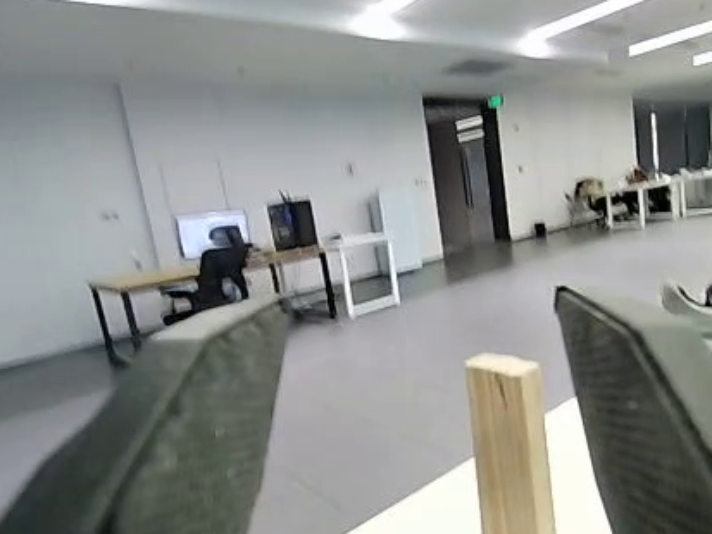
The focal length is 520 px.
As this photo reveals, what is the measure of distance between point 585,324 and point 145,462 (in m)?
0.065

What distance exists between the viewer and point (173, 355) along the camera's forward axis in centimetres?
7.1

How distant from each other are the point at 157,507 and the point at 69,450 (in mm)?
12

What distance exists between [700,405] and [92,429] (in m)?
0.071

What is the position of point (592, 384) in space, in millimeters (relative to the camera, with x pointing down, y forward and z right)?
(18, 79, 37)

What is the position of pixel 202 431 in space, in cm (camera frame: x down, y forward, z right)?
(2.1, 6.8, -2.0)

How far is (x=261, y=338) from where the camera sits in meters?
0.085

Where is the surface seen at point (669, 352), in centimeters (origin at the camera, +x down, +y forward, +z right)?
(1.1, 6.5, 4.0)

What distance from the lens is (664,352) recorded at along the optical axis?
0.065 meters

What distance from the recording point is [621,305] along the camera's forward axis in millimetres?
76

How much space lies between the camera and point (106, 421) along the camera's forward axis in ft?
0.207

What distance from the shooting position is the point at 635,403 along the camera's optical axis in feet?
0.216

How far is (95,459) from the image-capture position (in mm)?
58

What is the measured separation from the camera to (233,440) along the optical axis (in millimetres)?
75

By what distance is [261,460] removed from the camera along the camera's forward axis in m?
0.086
